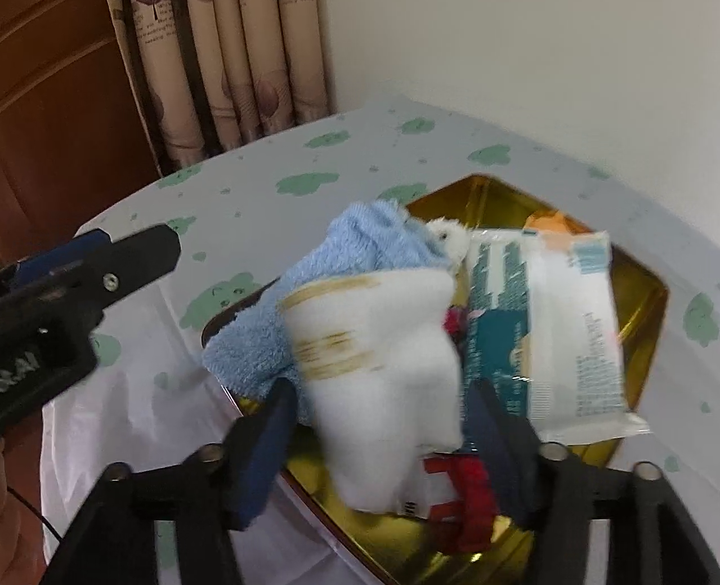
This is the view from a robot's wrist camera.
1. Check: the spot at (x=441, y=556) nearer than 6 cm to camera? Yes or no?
no
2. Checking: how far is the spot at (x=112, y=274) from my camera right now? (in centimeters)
9.0 cm
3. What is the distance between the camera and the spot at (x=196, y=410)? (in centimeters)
17.8 cm
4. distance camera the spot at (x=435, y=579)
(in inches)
4.6 in
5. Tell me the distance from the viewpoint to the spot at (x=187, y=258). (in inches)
10.8 in
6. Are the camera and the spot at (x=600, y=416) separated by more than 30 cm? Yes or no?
no
